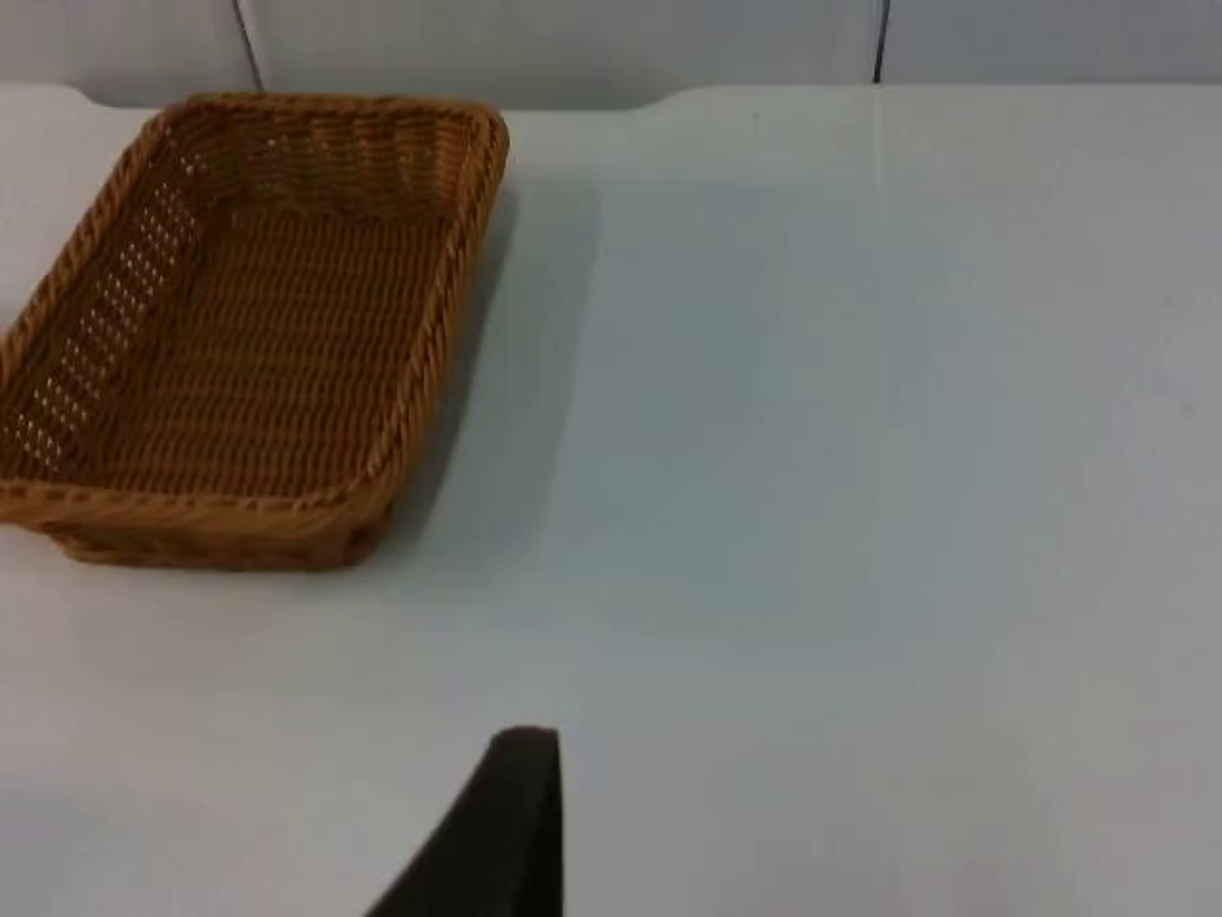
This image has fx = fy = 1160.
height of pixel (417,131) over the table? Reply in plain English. Measured up from the table, pixel (417,131) is at 5.9 cm.
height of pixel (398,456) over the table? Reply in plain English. Pixel (398,456) is 5.3 cm above the table.
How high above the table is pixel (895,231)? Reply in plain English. Pixel (895,231) is 0.0 cm above the table.
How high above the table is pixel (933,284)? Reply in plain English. Relative to the table, the height of pixel (933,284) is 0.0 cm.
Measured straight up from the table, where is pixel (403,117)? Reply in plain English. Relative to the table, the height of pixel (403,117) is 6.5 cm.
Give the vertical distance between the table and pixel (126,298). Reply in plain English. Pixel (126,298) is 2.4 cm above the table.
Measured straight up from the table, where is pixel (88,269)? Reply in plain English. Relative to the table, the height of pixel (88,269) is 4.7 cm.
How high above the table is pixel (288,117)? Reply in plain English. Relative to the table, the height of pixel (288,117) is 5.8 cm.
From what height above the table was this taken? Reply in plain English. The lens's height over the table is 38.7 cm.
